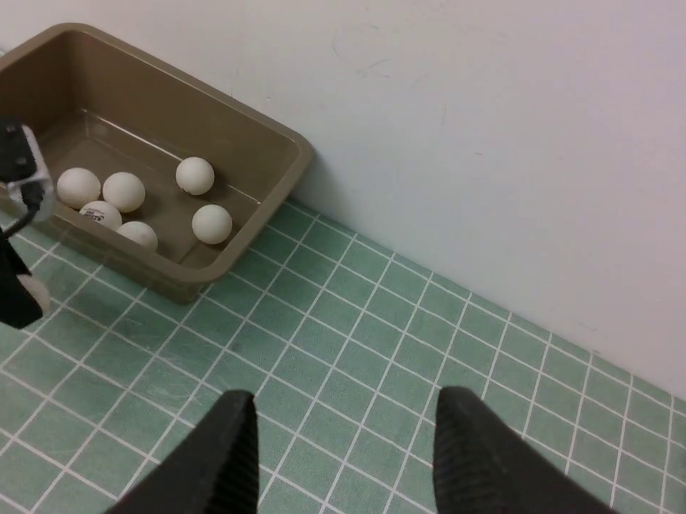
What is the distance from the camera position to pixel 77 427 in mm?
514

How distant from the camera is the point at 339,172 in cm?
68.8

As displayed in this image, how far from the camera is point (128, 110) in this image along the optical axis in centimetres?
70.6

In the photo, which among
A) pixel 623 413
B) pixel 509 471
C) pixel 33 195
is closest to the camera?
pixel 509 471

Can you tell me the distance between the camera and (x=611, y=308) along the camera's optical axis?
0.668m

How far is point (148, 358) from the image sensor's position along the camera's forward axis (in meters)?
0.569

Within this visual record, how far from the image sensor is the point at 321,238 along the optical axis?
2.343ft

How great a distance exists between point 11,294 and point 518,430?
18.23 inches

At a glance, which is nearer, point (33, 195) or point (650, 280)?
point (33, 195)

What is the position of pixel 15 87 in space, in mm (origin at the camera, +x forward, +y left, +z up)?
(630, 319, 165)

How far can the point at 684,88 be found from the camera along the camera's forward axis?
496 mm

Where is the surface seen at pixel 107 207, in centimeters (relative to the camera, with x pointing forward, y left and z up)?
(61.2, 22.3, 4.7)

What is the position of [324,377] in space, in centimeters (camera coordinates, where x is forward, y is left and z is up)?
(60.8, 1.7, -11.4)

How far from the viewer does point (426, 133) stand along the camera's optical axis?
61.3cm

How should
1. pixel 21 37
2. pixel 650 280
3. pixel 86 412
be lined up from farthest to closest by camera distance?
pixel 21 37 > pixel 650 280 > pixel 86 412

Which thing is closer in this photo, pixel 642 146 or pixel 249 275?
pixel 642 146

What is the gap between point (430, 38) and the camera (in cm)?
54.7

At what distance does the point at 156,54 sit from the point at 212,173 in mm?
136

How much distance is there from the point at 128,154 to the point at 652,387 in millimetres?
623

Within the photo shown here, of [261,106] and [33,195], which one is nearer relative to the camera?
[33,195]

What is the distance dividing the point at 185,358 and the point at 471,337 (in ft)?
0.980

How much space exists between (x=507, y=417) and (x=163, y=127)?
0.469 m

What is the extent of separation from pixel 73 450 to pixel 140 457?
5.1cm
